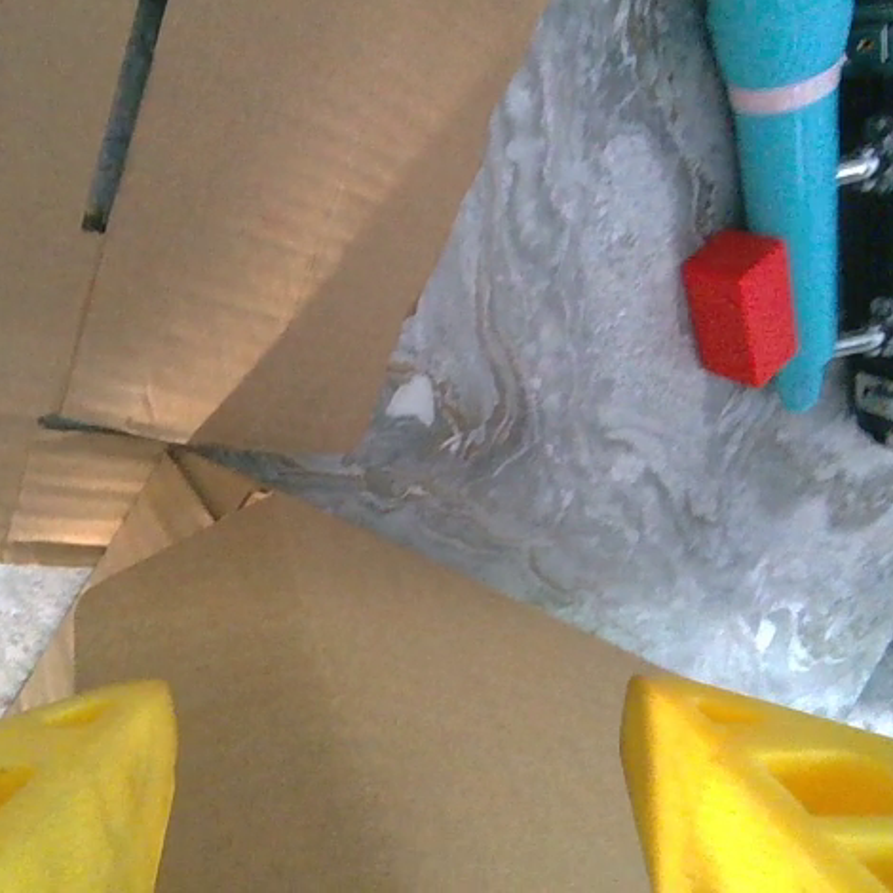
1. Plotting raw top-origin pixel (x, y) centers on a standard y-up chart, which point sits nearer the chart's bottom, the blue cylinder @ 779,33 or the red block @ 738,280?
the blue cylinder
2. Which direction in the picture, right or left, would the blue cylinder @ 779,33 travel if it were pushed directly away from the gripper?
right
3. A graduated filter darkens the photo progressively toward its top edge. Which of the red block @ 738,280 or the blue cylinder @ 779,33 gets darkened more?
the blue cylinder
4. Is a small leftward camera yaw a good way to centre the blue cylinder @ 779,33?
no
